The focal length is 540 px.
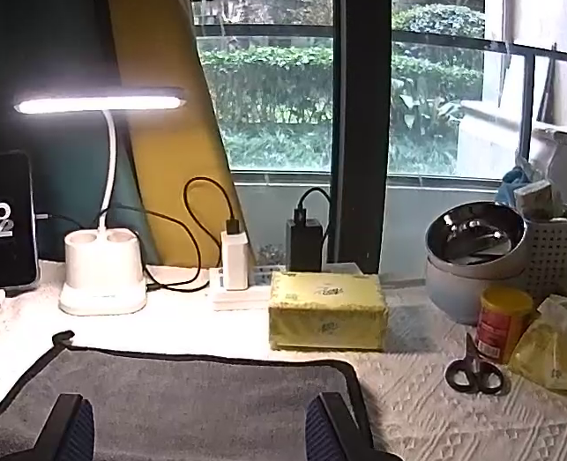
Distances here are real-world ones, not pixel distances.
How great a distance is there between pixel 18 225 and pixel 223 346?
0.311 meters

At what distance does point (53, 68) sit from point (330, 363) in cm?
46.5

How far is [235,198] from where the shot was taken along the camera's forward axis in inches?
25.79

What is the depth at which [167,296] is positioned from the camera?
0.654 m

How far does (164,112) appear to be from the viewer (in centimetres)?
60.5

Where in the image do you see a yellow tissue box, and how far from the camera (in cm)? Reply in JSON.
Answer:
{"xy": [325, 309], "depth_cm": 53.1}

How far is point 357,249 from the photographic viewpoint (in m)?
0.806

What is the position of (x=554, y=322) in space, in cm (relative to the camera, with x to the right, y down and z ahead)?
(26.7, 8.4, 47.9)

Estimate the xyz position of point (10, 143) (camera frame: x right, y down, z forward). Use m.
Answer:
(-0.353, -0.119, 0.641)

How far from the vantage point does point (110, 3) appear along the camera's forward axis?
55.6cm

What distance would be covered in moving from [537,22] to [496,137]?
2.092 feet

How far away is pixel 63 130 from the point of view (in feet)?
2.053

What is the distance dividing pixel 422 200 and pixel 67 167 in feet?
6.323

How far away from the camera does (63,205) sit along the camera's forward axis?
0.666m

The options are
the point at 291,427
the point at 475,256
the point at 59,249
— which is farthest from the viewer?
the point at 59,249

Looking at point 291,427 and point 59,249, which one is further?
point 59,249

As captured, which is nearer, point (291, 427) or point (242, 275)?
point (291, 427)

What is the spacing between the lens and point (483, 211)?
24.51 inches
